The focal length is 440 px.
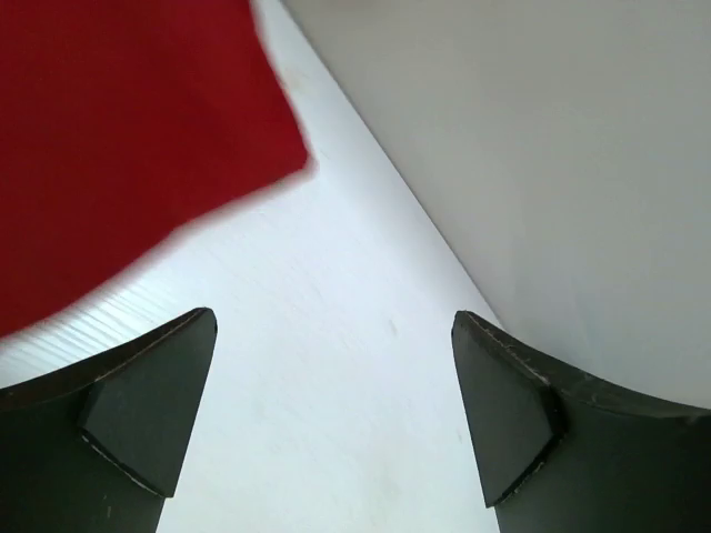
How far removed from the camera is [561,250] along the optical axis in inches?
22.20

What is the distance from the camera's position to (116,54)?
0.263 metres

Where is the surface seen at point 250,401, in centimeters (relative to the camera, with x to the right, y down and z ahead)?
(-6.9, 9.4, 31.3)

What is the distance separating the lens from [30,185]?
0.220 metres

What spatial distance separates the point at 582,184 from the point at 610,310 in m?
0.248

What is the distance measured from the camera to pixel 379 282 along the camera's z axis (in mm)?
458

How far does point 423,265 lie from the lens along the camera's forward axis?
0.538 meters

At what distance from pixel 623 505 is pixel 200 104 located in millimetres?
322

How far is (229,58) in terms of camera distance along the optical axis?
33.1cm

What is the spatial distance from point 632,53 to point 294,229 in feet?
1.038

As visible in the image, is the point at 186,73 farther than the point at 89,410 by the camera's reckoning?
Yes

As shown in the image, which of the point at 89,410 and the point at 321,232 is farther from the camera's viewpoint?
the point at 321,232

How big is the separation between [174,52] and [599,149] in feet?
1.305

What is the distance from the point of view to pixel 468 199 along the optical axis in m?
0.543

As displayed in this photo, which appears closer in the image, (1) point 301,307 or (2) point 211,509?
(2) point 211,509

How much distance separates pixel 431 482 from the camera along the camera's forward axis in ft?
1.625

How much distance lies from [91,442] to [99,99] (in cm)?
23.7

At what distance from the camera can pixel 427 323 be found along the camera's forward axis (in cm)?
52.7

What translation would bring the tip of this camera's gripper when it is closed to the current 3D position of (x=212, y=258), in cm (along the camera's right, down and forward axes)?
(-8.8, -2.5, 15.2)

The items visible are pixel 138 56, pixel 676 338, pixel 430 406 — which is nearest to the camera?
pixel 138 56

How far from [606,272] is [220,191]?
50.5cm

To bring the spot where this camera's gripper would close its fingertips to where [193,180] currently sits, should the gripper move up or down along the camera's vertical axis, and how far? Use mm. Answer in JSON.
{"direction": "up", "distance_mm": 78}

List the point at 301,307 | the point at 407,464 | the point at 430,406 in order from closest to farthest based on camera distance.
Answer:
the point at 301,307, the point at 407,464, the point at 430,406

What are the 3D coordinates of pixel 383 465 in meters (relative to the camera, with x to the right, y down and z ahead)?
(0.036, 0.193, 0.429)

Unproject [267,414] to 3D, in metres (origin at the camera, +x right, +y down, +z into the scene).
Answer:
(-0.059, 0.107, 0.324)

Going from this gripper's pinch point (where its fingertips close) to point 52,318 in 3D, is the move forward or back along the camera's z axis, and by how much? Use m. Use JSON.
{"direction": "forward", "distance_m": 0.073}

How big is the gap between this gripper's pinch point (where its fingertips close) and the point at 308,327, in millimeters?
222
